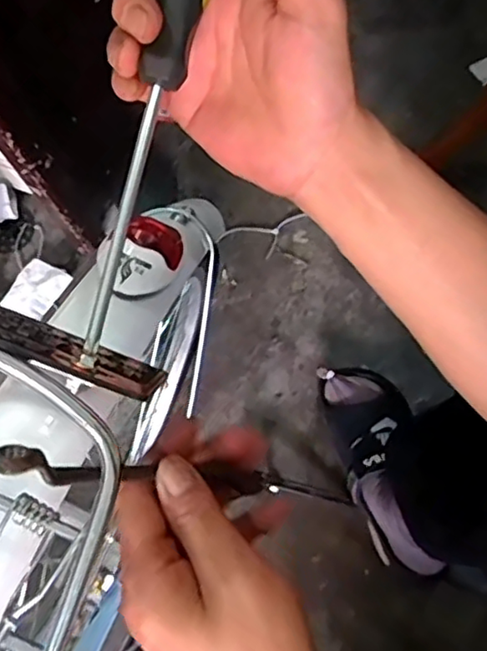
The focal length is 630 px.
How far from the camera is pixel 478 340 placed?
0.317m

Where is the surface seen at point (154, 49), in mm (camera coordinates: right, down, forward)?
(-39, -120, 255)

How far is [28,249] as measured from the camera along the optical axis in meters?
0.980

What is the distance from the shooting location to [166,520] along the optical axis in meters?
0.310

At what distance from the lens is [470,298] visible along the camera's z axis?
0.311 m

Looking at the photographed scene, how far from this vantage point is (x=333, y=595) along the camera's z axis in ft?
2.805

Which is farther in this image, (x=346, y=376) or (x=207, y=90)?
(x=346, y=376)

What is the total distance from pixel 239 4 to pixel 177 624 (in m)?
0.276

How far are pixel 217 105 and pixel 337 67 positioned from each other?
0.069m

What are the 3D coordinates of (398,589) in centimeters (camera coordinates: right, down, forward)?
(19.5, 32.4, 84.4)

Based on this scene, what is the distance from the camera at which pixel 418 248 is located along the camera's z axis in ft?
1.017

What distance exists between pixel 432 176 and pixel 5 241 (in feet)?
2.741

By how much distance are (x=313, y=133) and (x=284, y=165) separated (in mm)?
22

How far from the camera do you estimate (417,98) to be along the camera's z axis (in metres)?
0.993

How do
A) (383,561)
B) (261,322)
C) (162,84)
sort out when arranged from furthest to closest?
1. (261,322)
2. (383,561)
3. (162,84)

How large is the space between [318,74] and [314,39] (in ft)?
0.050

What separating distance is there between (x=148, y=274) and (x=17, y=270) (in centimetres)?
69.3

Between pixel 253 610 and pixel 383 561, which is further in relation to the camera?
pixel 383 561

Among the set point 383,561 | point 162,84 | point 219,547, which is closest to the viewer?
point 162,84

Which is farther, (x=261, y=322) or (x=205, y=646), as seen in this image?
(x=261, y=322)

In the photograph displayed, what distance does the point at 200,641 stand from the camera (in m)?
0.278

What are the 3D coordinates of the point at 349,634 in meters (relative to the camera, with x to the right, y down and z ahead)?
(0.133, 0.378, 0.848)

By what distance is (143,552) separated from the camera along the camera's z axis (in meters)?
0.298
